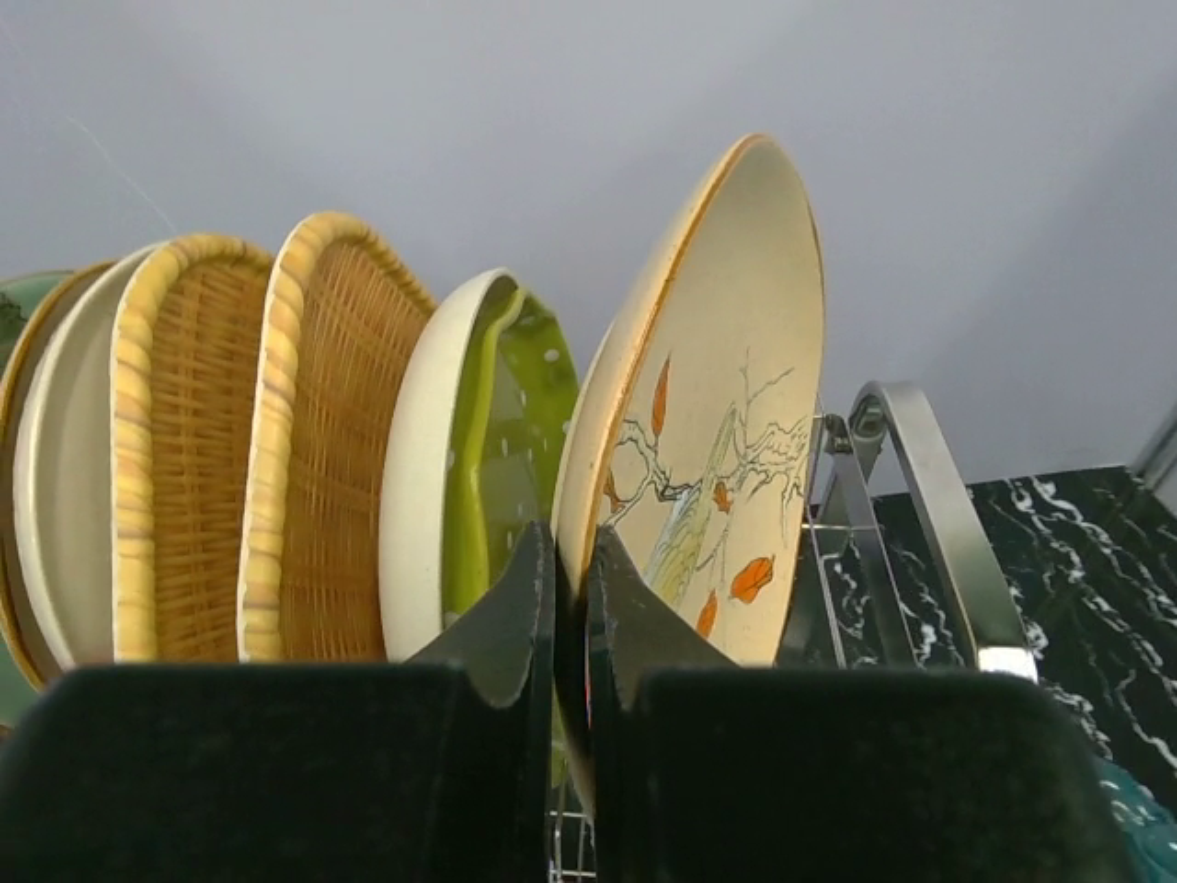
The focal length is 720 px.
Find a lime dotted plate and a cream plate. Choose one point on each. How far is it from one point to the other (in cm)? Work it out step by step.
Lime dotted plate: pixel (499, 462), depth ≈ 22.5 cm
Cream plate: pixel (56, 499), depth ≈ 20.5 cm
Offset across the image ≈ 12.6 cm
Depth offset = 22.5 - 20.5 = 2.0 cm
Distance = √(offset across the image² + depth offset²) = √(12.6² + 2.0²) = 12.8 cm
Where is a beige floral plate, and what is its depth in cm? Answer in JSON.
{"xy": [718, 424], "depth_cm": 22.7}
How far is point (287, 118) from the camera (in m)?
0.470
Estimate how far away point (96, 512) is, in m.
0.208
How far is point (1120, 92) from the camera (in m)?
0.550
